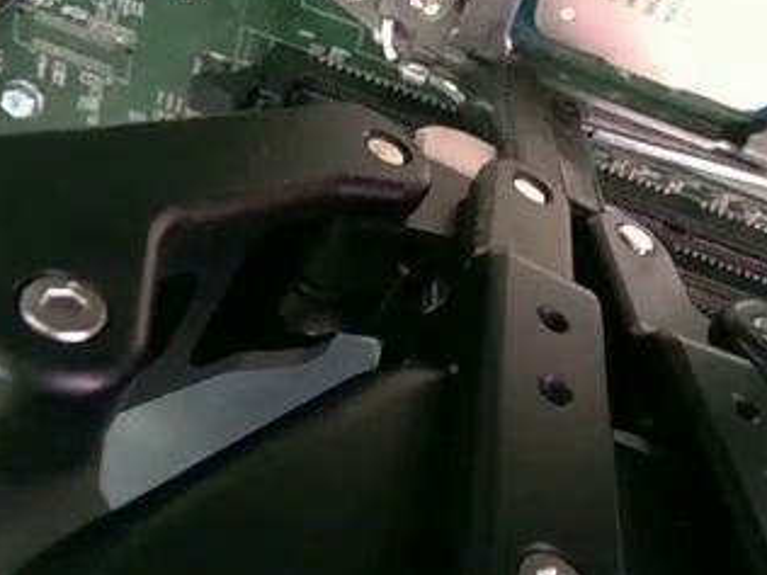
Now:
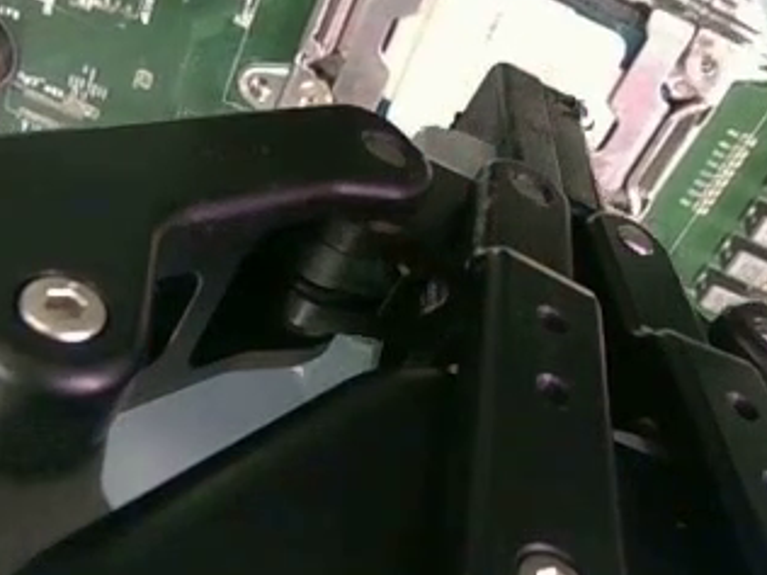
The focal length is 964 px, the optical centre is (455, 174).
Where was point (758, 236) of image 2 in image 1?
out of view
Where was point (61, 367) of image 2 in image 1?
on the gripper
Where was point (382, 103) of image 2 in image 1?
out of view
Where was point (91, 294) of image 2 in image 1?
on the gripper
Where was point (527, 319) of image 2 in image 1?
on the gripper
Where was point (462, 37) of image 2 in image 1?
out of view
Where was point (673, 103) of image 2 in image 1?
out of view
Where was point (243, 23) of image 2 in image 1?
out of view
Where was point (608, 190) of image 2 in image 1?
out of view
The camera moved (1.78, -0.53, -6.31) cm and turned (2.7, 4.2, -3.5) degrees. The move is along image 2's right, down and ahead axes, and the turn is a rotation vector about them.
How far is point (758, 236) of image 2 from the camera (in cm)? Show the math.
Match in image 1: out of view, so can't triangulate
Depth ≈ 21.3 cm
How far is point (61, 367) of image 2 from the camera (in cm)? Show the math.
Match in image 1: it moves with the camera, so can't triangulate
Depth ≈ 6.6 cm
